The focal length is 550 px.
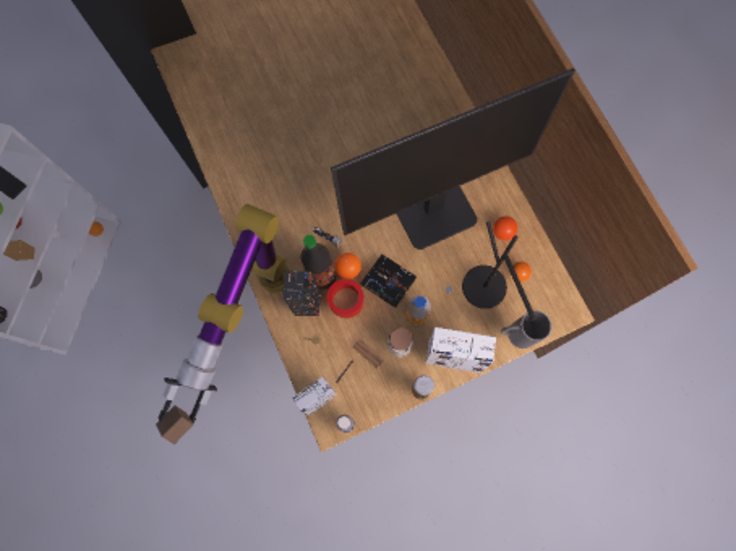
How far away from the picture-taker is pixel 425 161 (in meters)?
1.315

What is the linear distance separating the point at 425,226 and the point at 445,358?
0.446 metres

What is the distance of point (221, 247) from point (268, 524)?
125.2 cm

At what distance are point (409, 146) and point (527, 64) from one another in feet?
1.889

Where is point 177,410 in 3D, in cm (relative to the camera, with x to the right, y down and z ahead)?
(-45.6, 32.6, 135.0)

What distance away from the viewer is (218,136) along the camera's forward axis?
1789mm

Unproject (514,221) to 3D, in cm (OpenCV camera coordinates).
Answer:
(43.8, -16.3, 161.6)

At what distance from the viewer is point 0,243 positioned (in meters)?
2.032

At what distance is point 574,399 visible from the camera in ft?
7.824

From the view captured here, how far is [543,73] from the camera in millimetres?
1480

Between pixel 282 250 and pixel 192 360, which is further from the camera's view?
pixel 282 250

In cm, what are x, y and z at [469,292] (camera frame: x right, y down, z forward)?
(29.9, 5.0, 160.1)

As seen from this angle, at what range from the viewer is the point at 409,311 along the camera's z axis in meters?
1.491

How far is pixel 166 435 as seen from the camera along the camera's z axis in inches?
51.82

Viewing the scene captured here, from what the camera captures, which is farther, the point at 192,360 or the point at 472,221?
the point at 472,221

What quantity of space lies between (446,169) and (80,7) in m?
1.148

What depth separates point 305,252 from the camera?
4.669 ft

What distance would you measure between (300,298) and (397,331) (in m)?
0.272

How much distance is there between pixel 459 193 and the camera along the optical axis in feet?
5.580

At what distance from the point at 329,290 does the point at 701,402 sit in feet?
6.169
